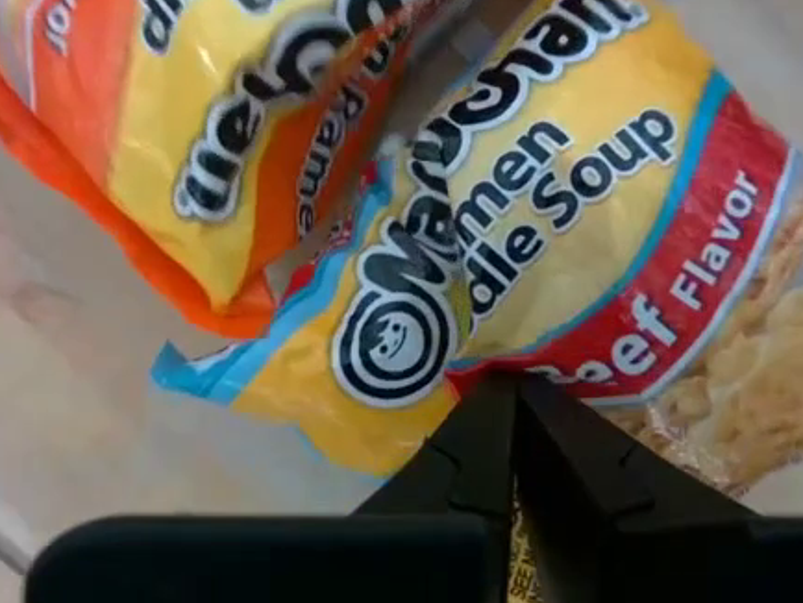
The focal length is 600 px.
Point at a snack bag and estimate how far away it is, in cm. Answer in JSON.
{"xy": [598, 239], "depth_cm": 9.6}
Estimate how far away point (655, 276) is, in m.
0.097
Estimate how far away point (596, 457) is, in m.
0.070
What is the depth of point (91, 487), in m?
0.152
